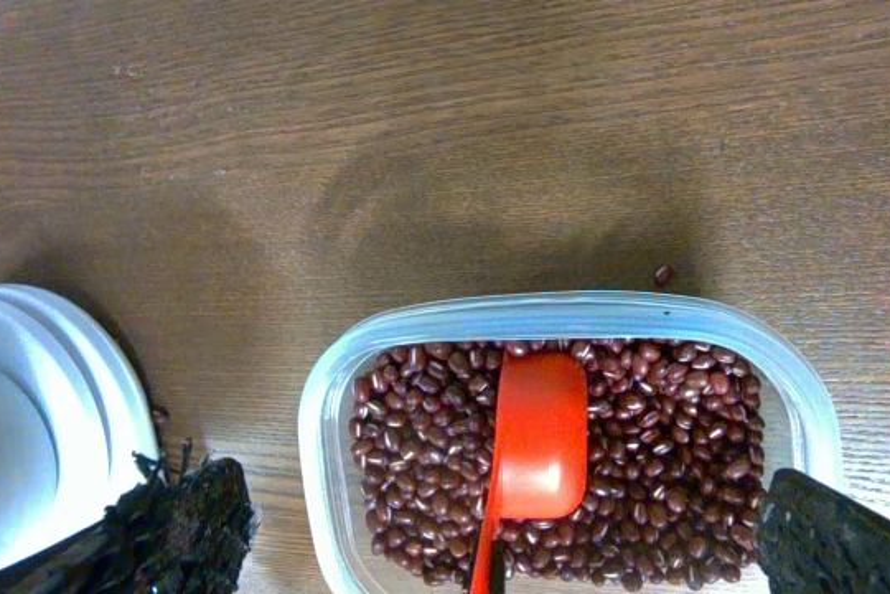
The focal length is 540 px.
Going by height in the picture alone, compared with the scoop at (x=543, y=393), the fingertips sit lower.
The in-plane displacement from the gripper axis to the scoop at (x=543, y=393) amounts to 0.009 m right and 0.023 m down.
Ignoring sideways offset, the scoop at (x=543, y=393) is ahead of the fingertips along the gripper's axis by 0.063 m.
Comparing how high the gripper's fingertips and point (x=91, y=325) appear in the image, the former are lower.
